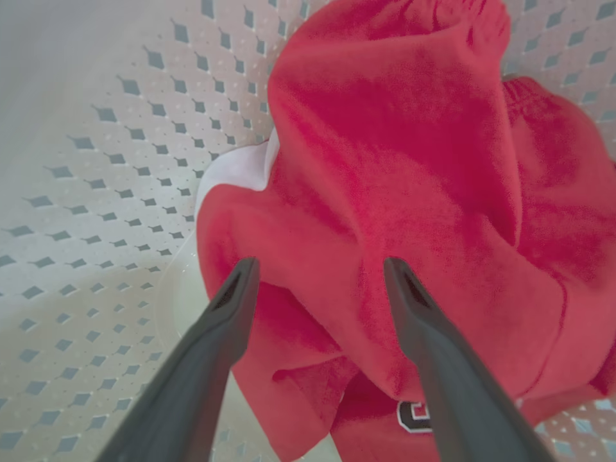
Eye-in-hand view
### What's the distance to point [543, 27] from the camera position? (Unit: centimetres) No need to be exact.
12 cm

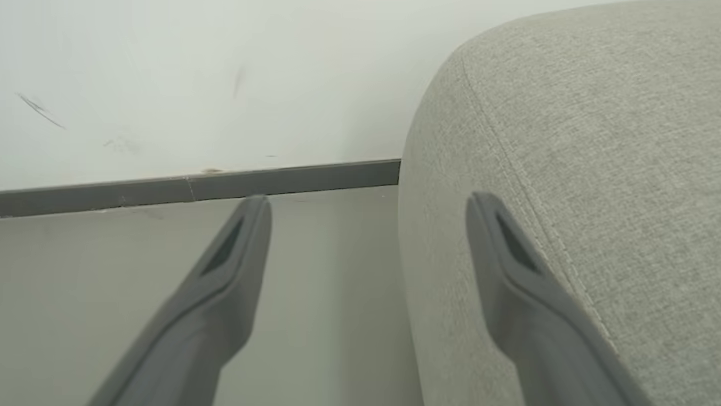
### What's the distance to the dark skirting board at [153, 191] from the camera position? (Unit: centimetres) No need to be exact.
74 cm

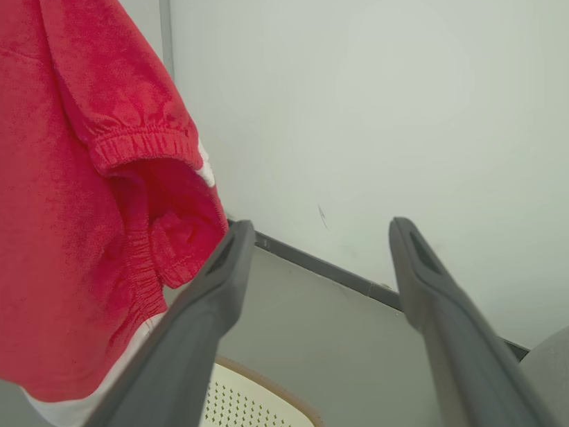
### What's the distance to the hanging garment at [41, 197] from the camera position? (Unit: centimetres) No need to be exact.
17 cm

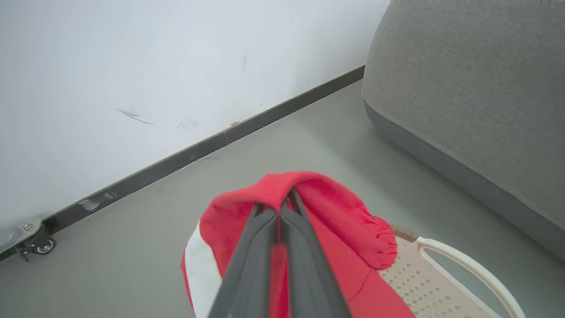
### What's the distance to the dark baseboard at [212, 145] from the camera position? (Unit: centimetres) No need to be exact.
61 cm

